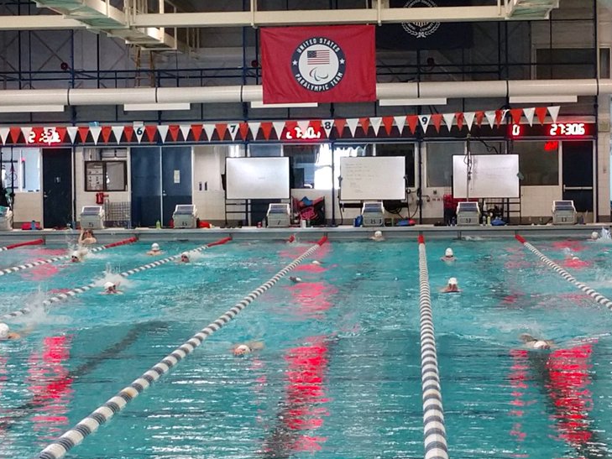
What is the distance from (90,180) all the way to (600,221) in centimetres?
1194

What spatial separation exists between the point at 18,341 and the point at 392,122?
1623 centimetres

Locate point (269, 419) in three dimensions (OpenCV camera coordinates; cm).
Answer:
(-22, 113, 676)

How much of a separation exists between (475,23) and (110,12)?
11392 millimetres

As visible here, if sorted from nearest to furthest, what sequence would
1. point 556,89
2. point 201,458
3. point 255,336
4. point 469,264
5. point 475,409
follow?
point 201,458 → point 475,409 → point 255,336 → point 469,264 → point 556,89

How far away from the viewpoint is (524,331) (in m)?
10.2

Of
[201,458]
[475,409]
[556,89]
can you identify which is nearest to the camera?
[201,458]

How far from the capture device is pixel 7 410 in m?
6.99

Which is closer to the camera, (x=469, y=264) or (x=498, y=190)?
(x=469, y=264)

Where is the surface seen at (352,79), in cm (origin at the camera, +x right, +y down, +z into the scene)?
(81, -263, 1985)

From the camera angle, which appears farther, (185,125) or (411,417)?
(185,125)

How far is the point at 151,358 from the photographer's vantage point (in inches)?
352

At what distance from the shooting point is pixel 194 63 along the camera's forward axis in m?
27.1

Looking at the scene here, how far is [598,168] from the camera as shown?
26442mm

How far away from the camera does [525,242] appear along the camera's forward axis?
841 inches

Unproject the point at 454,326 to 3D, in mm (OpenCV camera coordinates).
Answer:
(1367, 896, 10507)

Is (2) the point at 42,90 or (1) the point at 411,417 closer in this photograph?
(1) the point at 411,417

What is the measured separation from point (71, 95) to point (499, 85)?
9.13m

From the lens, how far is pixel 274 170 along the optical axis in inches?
1023

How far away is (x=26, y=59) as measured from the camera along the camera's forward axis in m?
27.2

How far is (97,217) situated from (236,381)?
56.1ft

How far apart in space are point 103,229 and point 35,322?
43.8ft

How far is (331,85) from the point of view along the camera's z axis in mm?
19873
